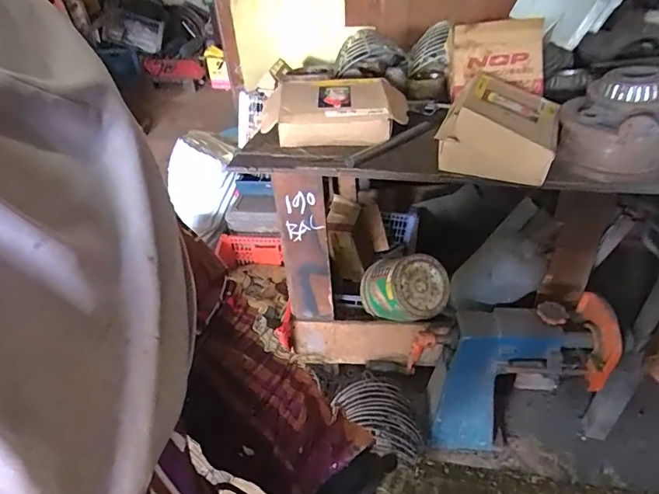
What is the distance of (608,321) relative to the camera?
1.124 metres

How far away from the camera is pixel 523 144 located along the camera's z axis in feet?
2.919

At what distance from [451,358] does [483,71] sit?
71.9 centimetres

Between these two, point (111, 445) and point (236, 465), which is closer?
point (111, 445)

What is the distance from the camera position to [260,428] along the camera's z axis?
12.78 inches

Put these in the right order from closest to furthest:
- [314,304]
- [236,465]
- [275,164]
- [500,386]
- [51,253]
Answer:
[51,253]
[236,465]
[275,164]
[500,386]
[314,304]

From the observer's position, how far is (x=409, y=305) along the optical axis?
1243 millimetres

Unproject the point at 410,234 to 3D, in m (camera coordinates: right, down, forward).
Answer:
(0.299, -0.047, 1.726)

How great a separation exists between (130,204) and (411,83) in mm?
1255

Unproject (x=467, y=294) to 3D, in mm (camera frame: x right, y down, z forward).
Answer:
(356, 123, 1209)

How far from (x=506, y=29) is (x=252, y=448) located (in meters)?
1.121

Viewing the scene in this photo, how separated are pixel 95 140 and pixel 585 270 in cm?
120.0

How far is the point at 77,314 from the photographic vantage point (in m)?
0.176

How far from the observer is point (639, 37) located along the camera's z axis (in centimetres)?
144.9

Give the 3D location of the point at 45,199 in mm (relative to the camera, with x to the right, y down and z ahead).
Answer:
(-108, -18, 178)

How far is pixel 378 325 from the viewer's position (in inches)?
52.81

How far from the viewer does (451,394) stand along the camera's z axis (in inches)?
49.90

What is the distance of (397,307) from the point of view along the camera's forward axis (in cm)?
125.6

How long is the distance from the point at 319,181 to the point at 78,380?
915 mm

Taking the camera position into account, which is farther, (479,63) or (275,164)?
(479,63)

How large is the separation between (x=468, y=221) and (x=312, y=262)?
770 millimetres

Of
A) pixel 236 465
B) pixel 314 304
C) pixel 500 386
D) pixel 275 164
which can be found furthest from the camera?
pixel 314 304

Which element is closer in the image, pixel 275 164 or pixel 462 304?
pixel 275 164
